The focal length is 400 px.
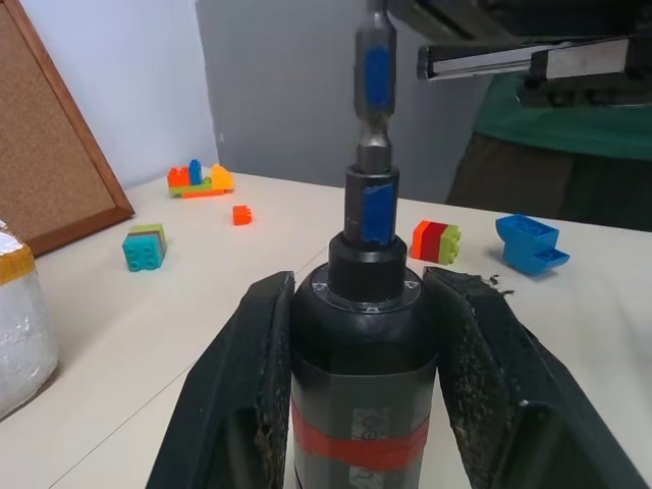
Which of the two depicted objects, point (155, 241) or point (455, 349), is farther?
point (155, 241)

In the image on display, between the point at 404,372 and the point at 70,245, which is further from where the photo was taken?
the point at 70,245

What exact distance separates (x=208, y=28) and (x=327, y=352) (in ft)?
2.728

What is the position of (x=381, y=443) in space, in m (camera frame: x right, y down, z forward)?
(0.012, 0.042, 0.086)

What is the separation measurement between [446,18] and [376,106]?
2.0cm

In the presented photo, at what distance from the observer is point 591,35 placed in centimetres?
9.2

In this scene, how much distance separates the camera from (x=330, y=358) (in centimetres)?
7.8

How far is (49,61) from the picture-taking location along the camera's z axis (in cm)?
49.4

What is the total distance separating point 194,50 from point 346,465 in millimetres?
831

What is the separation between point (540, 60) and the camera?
0.114 m

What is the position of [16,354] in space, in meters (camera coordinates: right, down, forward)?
(-0.186, 0.065, 0.237)

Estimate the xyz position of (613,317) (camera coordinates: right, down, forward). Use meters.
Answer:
(0.223, 0.055, 0.310)

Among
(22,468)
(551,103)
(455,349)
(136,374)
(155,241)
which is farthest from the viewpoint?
(155,241)

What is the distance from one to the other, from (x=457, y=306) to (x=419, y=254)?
331 mm

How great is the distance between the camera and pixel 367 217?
0.076 metres

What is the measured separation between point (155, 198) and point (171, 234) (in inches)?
6.30

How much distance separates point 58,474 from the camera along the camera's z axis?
0.695 ft

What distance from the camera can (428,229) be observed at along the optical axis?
0.392m

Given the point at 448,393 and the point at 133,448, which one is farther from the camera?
the point at 133,448

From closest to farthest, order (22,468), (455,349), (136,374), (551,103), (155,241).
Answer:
(455,349) < (551,103) < (22,468) < (136,374) < (155,241)

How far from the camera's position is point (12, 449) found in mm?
226

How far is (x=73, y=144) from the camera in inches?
19.66

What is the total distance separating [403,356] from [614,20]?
0.091 metres
